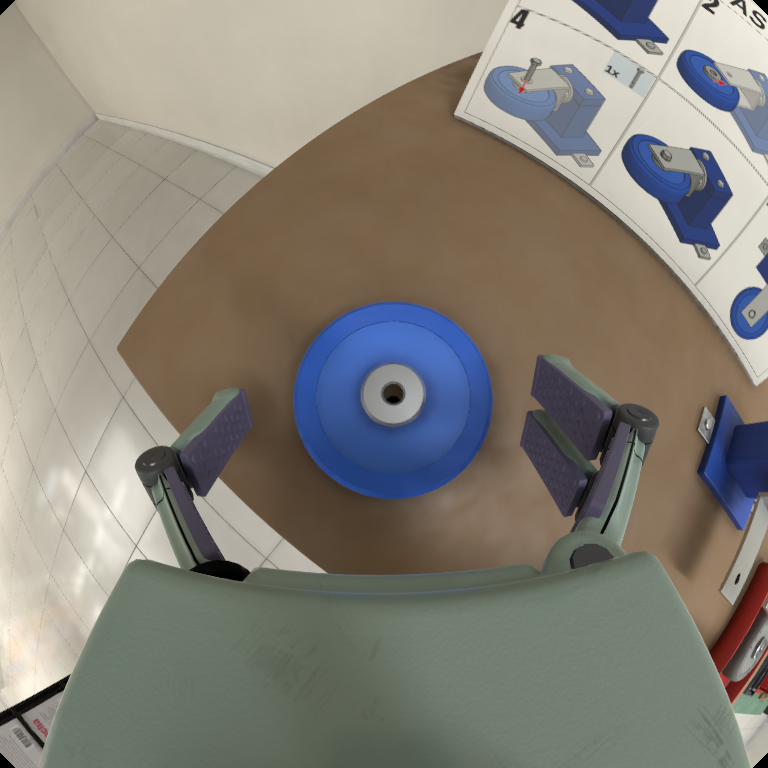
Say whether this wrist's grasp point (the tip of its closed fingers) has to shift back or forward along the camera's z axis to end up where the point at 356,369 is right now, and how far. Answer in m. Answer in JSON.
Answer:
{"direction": "forward", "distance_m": 0.024}

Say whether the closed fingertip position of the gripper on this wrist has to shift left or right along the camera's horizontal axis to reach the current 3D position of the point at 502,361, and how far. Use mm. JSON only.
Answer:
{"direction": "right", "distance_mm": 70}

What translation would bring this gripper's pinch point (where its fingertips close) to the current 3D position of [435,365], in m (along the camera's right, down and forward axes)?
(0.023, -0.018, 0.023)

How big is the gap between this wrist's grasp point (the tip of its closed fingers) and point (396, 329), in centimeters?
4.4

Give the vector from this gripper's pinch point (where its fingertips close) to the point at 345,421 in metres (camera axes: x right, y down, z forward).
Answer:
(-0.020, 0.009, 0.019)

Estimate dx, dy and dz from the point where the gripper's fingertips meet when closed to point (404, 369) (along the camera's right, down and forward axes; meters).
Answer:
(0.007, -0.015, 0.016)

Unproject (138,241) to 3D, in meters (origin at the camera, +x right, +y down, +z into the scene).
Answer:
(-1.275, -0.740, 1.206)

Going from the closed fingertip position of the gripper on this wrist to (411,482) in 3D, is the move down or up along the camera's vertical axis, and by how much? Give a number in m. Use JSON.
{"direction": "down", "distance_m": 0.036}

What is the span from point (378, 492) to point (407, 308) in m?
0.090

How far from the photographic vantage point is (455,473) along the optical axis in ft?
0.470

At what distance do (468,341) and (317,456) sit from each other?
3.59 inches

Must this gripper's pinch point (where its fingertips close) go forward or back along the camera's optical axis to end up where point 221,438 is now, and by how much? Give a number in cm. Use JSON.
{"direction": "back", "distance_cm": 2.6}

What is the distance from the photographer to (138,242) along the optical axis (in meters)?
1.205

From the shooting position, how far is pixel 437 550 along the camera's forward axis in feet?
0.550

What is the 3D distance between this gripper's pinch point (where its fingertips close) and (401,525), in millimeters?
83

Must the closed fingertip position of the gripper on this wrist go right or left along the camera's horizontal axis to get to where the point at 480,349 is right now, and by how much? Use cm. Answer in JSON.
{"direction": "right", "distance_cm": 5.7}

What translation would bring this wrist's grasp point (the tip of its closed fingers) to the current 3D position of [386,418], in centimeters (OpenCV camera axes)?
(-0.1, 0.7, 1.2)

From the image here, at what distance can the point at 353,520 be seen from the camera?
0.172m

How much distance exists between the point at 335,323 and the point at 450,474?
92 millimetres

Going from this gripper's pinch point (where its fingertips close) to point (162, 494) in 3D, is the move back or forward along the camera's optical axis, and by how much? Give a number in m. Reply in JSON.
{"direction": "back", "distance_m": 0.059}
